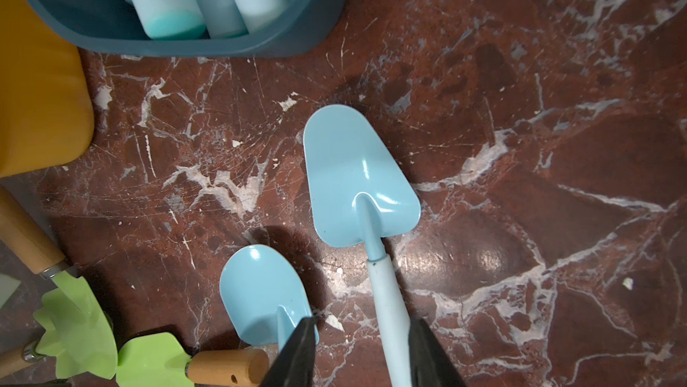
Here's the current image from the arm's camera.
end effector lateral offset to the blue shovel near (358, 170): 0.3 cm to the left
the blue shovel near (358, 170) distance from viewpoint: 17.1 cm
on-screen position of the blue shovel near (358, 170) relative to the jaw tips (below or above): above
